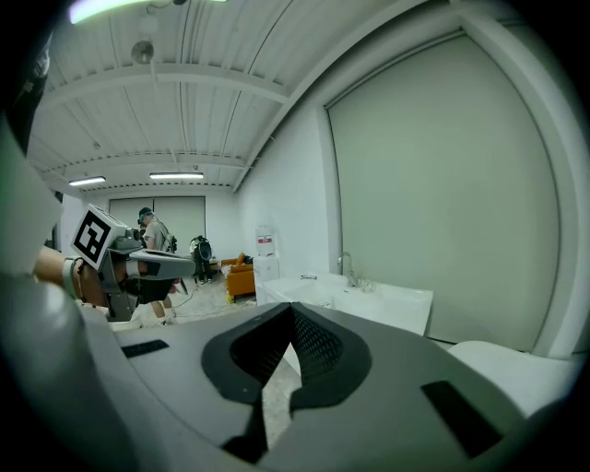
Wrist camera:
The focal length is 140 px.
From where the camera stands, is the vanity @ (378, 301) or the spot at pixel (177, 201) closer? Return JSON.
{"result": "vanity @ (378, 301)"}

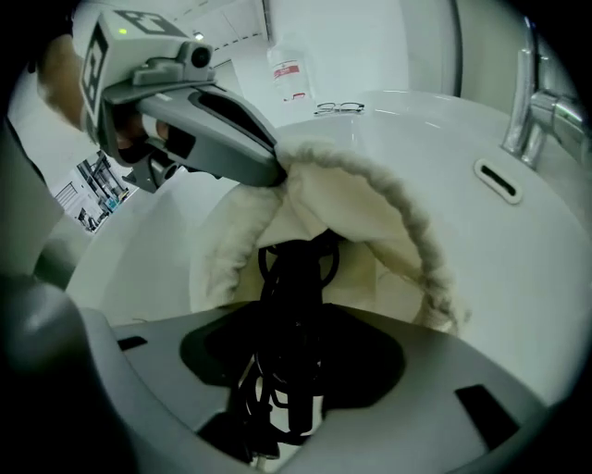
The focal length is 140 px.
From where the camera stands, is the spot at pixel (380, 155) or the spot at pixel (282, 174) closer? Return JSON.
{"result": "spot at pixel (282, 174)"}

